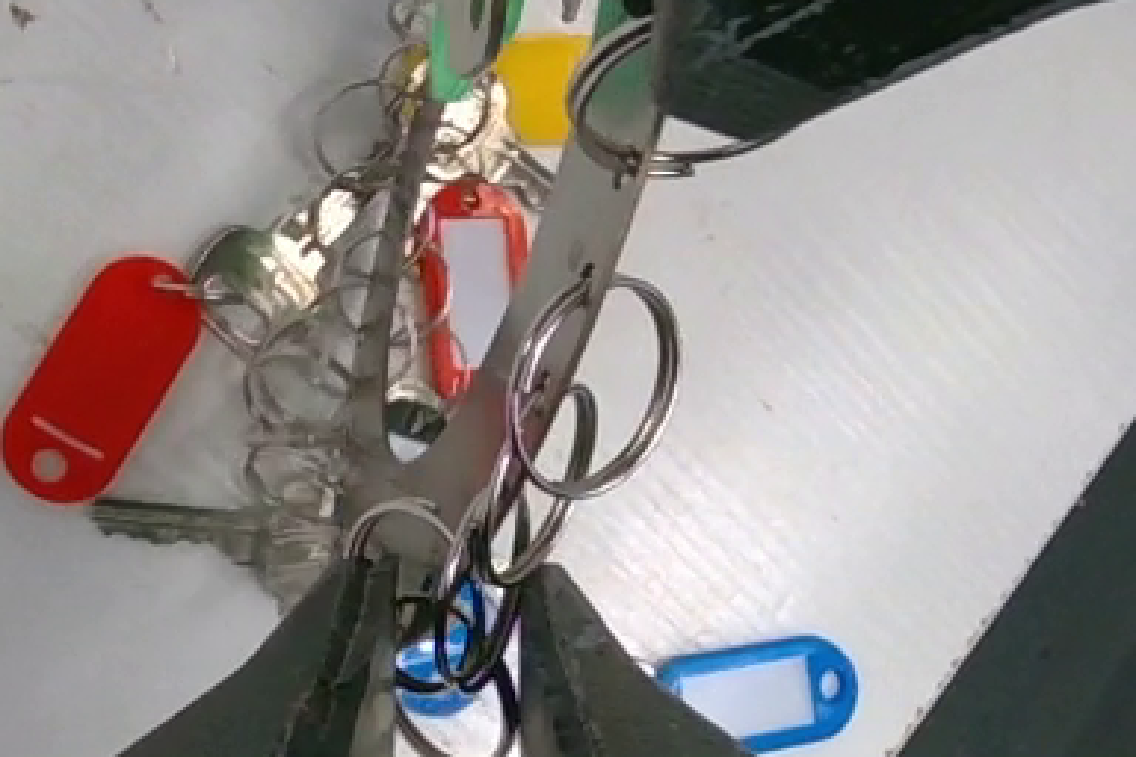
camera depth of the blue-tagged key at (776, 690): 27.0 cm
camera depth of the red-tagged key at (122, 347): 24.8 cm
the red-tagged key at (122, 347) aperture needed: 2.4 cm
